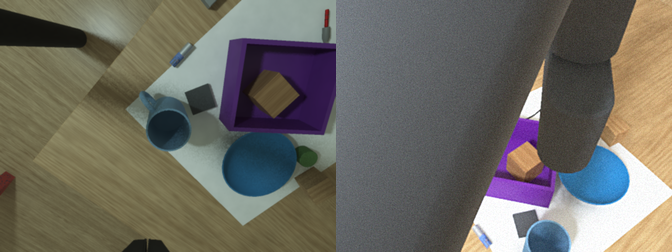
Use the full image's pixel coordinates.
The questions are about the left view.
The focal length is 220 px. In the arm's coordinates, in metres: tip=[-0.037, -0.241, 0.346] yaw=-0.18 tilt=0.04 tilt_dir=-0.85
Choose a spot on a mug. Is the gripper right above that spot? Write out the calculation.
Mug: at (166, 123)
Going straight down, the gripper lands at: (158, 96)
Error right in the picture ≈ 0.015 m
Error up in the picture ≈ -0.054 m
Picture right, in the arm's axes = (cos(yaw), sin(yaw)) = (cos(-0.18), sin(-0.18)) = (0.984, -0.179)
Picture up, in the arm's axes = (-sin(yaw), cos(yaw)) = (0.179, 0.984)
Move = error right * picture right + error up * picture up = 0.015 * (0.984, -0.179) + (-0.054) * (0.179, 0.984) = (0.005, -0.056) m
Goal = tip + move = (-0.037, -0.241) + (0.005, -0.056) = (-0.032, -0.297) m
Length of the move = sqrt(0.005^2 + (-0.056)^2) = 0.056 m
Lined up (within 0.02 m)? 0.056 >= 0.02, so no
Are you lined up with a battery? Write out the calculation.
Battery: at (181, 55)
Going straight down, the gripper lands at: (158, 96)
Error right in the picture ≈ 0.042 m
Error up in the picture ≈ 0.081 m
Picture right, in the arm's axes = (cos(yaw), sin(yaw)) = (cos(-0.18), sin(-0.18)) = (0.984, -0.179)
Picture up, in the arm's axes = (-sin(yaw), cos(yaw)) = (0.179, 0.984)
Move = error right * picture right + error up * picture up = 0.042 * (0.984, -0.179) + 0.081 * (0.179, 0.984) = (0.056, 0.072) m
Goal = tip + move = (-0.037, -0.241) + (0.056, 0.072) = (0.019, -0.169) m
Length of the move = sqrt(0.056^2 + 0.072^2) = 0.091 m
Lined up (within 0.02 m)? 0.091 >= 0.02, so no
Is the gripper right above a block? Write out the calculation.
Block: at (270, 93)
Going straight down, the gripper lands at: (158, 96)
Error right in the picture ≈ 0.195 m
Error up in the picture ≈ 0.018 m
Picture right, in the arm's axes = (cos(yaw), sin(yaw)) = (cos(-0.18), sin(-0.18)) = (0.984, -0.179)
Picture up, in the arm's axes = (-sin(yaw), cos(yaw)) = (0.179, 0.984)
Move = error right * picture right + error up * picture up = 0.195 * (0.984, -0.179) + 0.018 * (0.179, 0.984) = (0.195, -0.017) m
Goal = tip + move = (-0.037, -0.241) + (0.195, -0.017) = (0.158, -0.258) m
Length of the move = sqrt(0.195^2 + (-0.017)^2) = 0.196 m
Lined up (within 0.02 m)? 0.196 >= 0.02, so no
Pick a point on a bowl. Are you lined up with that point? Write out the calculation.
Bowl: at (259, 164)
Going straight down, the gripper lands at: (158, 96)
Error right in the picture ≈ 0.222 m
Error up in the picture ≈ -0.152 m
Picture right, in the arm's axes = (cos(yaw), sin(yaw)) = (cos(-0.18), sin(-0.18)) = (0.984, -0.179)
Picture up, in the arm's axes = (-sin(yaw), cos(yaw)) = (0.179, 0.984)
Move = error right * picture right + error up * picture up = 0.222 * (0.984, -0.179) + (-0.152) * (0.179, 0.984) = (0.191, -0.189) m
Goal = tip + move = (-0.037, -0.241) + (0.191, -0.189) = (0.154, -0.430) m
Length of the move = sqrt(0.191^2 + (-0.189)^2) = 0.269 m
Lined up (within 0.02 m)? 0.269 >= 0.02, so no
